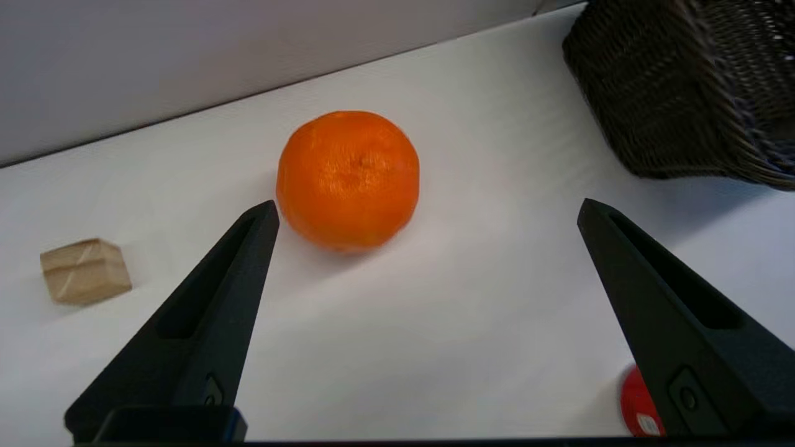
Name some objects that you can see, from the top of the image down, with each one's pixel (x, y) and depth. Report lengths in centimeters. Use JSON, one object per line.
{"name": "dark brown wicker basket", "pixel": [676, 88], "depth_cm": 23.5}
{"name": "orange fruit", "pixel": [348, 181], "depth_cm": 18.6}
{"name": "small wooden block", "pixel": [90, 270], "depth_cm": 19.0}
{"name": "red round object", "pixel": [641, 417], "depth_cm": 24.1}

